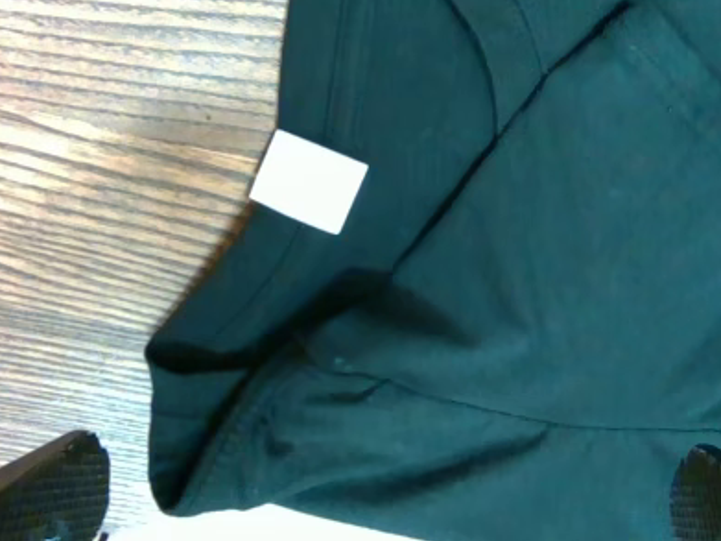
> Still short of the white label after the jaws advance 20 cm straight ahead?
No
> From the hand camera, give the white label's vertical offset from the gripper centerline. Use a full sentence.
On the wrist cam picture, the white label is away from where the fingers aim, vertically, by 0.3 cm up.
> whats the distance gripper tips -> the black T-shirt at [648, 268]
Use a full sentence.
From the end effector fingertips to the black T-shirt it is 17.4 cm.
> what's the side-to-side gap from the fingers to the white label
Use a full sentence.
Lining my fingers up with the white label takes a sideways move of 3.0 cm left.
